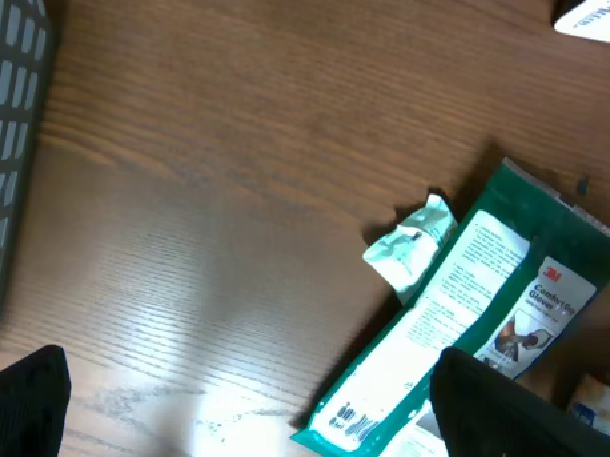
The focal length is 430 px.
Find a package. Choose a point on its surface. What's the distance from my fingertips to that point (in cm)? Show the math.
Where the fingertips would meet: at (240, 370), depth ≈ 9.5 cm
Package: at (398, 256), depth ≈ 35.6 cm
Forward = object depth - fingertip depth = 35.6 - 9.5 = 26.1 cm
Right of the fingertips ≈ 12.8 cm
Down from the fingertips ≈ -0.2 cm
Total distance = √(forward² + right² + down²) = √(26.1² + 12.8² + (-0.2)²) = 29.1 cm
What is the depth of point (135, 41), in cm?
35.6
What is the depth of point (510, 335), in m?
0.351
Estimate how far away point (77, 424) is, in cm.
40.3
